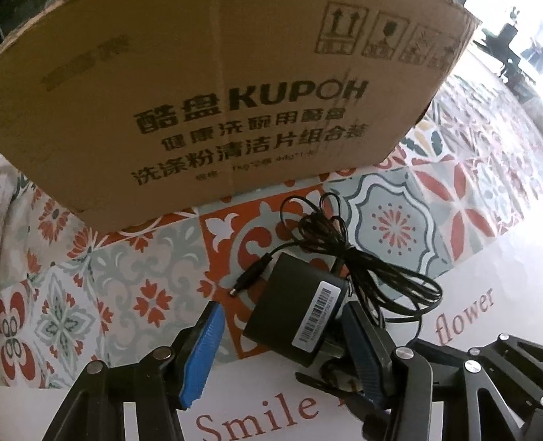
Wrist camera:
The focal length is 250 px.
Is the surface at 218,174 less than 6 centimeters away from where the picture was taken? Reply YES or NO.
NO
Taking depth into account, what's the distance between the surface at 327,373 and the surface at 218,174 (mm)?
140
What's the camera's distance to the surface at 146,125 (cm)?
8.6
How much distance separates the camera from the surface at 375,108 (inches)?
4.7
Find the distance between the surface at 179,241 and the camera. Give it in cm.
16.1
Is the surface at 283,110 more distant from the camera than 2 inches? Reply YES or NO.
YES
